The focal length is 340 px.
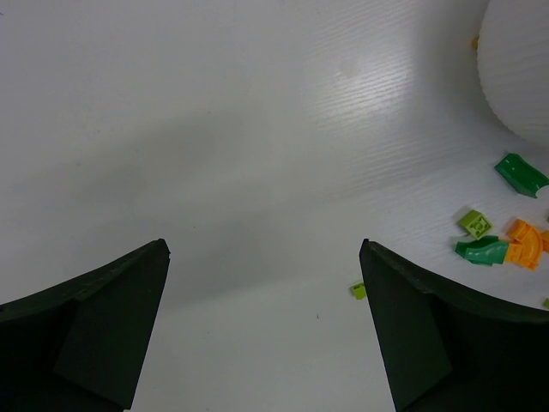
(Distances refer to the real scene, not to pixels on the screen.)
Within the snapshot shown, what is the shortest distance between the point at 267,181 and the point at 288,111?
5.7 cm

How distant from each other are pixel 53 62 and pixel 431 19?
280mm

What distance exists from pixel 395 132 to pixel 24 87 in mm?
287

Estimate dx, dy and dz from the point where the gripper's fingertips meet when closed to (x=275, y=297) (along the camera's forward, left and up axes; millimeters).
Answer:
(144, -5, -61)

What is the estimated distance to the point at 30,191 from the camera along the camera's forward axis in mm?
276

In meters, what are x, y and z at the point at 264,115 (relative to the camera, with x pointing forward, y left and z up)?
(0.256, 0.010, 0.069)

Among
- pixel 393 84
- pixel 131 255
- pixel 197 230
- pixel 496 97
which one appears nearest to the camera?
pixel 131 255

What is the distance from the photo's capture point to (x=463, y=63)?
24.4 centimetres

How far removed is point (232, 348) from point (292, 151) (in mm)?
186

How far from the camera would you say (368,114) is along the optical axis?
0.25 m

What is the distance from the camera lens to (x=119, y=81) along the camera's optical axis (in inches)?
9.95

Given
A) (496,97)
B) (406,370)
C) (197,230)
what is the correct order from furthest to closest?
(197,230), (496,97), (406,370)

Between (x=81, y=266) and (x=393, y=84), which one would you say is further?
(x=81, y=266)

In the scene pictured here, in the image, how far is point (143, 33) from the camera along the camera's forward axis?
24.4 centimetres

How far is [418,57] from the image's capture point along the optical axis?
0.24 metres

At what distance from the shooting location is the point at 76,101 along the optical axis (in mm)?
257

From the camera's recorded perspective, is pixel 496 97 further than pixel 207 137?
No

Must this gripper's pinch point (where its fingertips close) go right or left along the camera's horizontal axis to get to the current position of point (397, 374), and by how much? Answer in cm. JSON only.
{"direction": "right", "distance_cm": 4.5}

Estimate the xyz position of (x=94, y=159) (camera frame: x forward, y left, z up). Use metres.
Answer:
(0.268, 0.147, 0.038)

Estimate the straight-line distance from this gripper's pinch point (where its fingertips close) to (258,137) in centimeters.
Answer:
13.3

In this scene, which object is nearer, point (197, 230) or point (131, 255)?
point (131, 255)

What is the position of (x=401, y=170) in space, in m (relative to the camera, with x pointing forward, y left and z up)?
(0.264, -0.098, 0.028)

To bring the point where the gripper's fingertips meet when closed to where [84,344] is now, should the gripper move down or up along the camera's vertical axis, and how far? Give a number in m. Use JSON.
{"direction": "down", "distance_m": 0.017}

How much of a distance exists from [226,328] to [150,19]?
0.843 feet

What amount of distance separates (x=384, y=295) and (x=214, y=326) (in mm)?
222

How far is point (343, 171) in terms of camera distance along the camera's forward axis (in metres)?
0.27

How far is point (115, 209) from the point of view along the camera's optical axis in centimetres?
27.8
